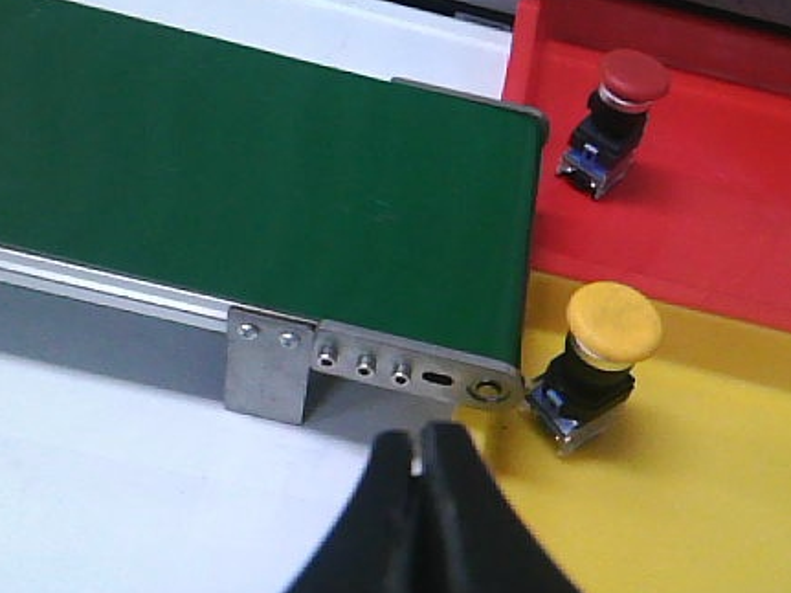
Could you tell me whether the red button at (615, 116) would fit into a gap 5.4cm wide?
yes

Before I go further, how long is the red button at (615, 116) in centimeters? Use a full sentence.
Judging from the image, the red button at (615, 116) is about 8.0cm long.

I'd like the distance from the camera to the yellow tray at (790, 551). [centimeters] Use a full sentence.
The camera is separated from the yellow tray at (790, 551) by 38.0cm.

